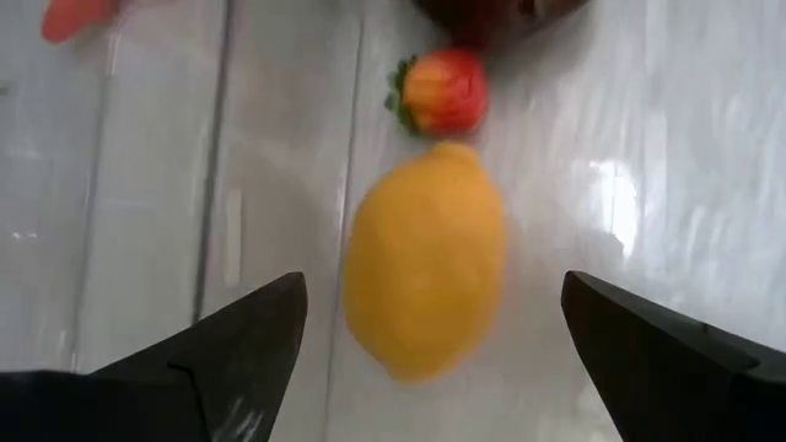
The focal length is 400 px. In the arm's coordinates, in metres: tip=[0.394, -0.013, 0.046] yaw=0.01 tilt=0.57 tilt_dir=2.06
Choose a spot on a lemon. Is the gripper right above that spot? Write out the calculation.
Lemon: pixel (425, 257)
Spot straight below the gripper: (434, 292)
Gap right in the picture ≈ -0.001 m
Gap up in the picture ≈ 0.009 m
Picture right, in the arm's axes = (cos(yaw), sin(yaw)) = (cos(0.01), sin(0.01)) = (1.000, 0.010)
Picture up, in the arm's axes = (-sin(yaw), cos(yaw)) = (-0.010, 1.000)
Move = gap right × picture right + gap up × picture up = -0.001 × (1.000, 0.010) + 0.009 × (-0.010, 1.000) = (-0.001, 0.009) m
Target = tip + move = (0.394, -0.013) + (-0.001, 0.009) = (0.393, -0.004) m
Length of the move = √((-0.001)² + 0.009²) = 0.009 m
Lined up (within 0.02 m)? 0.009 < 0.02, so yes
